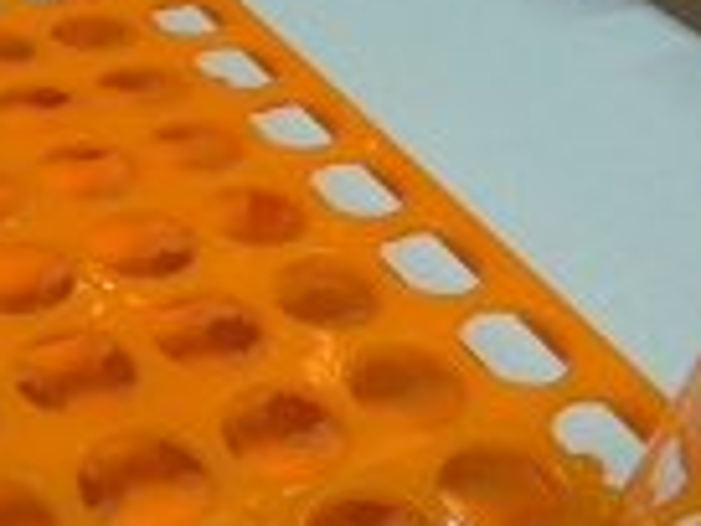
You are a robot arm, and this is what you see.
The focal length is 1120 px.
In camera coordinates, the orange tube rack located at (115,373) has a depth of 16.6 cm.
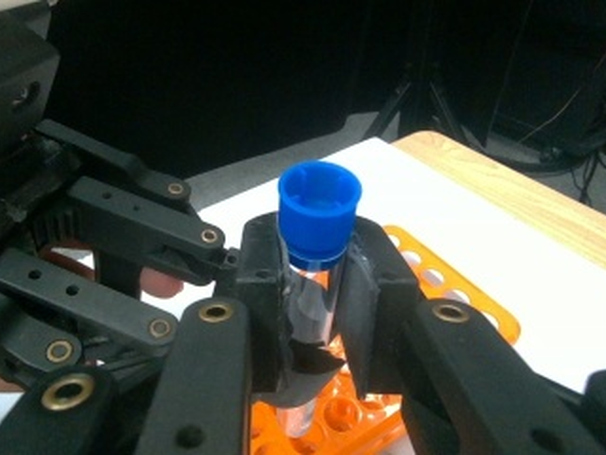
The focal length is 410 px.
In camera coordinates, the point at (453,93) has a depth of 145.2 cm.
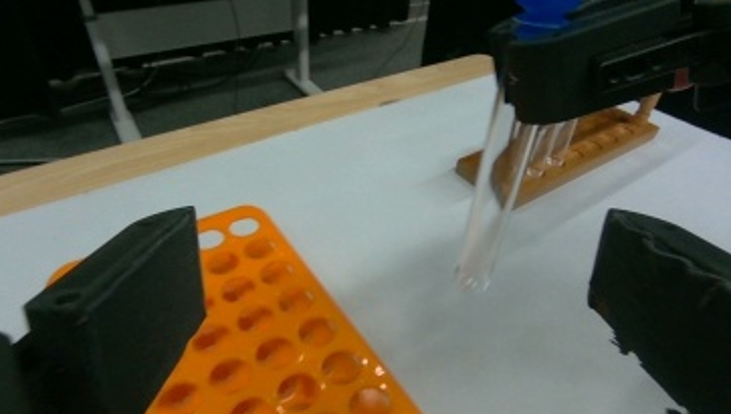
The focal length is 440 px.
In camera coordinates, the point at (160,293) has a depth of 7.7 cm.
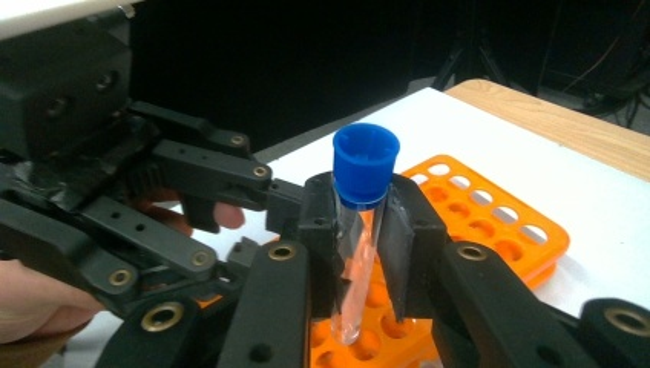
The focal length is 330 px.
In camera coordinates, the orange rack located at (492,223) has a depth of 23.5 cm.
